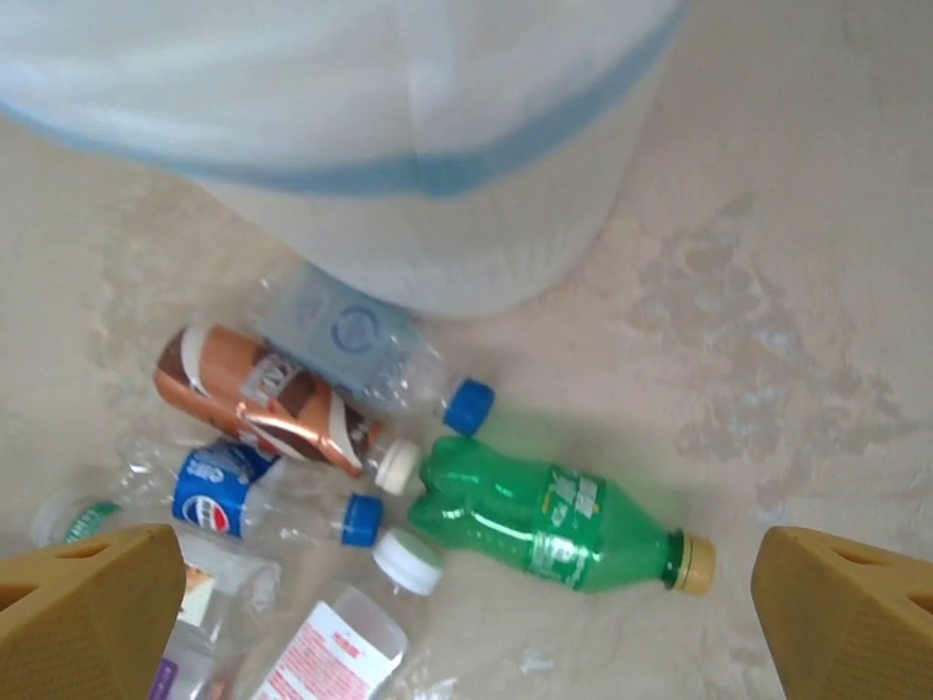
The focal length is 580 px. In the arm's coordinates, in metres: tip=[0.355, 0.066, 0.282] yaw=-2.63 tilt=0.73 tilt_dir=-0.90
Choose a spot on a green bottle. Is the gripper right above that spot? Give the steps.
Green bottle: at (532, 527)
Going straight down, the gripper lands at: (526, 513)
Error right in the image ~ 0.003 m
Error up in the image ~ -0.006 m
Image right, in the arm's axes = (cos(yaw), sin(yaw)) = (cos(-2.63), sin(-2.63)) = (-0.872, -0.490)
Image up, in the arm's axes = (-sin(yaw), cos(yaw)) = (0.490, -0.872)
Move = error right * image right + error up * image up = 0.003 * (-0.872, -0.490) + (-0.006) * (0.490, -0.872) = (-0.006, 0.004) m
New position = tip + move = (0.355, 0.066) + (-0.006, 0.004) = (0.349, 0.070) m
Distance to move = sqrt((-0.006)**2 + 0.004**2) = 0.007 m
Lined up (within 0.02 m)? 0.007 < 0.02, so yes
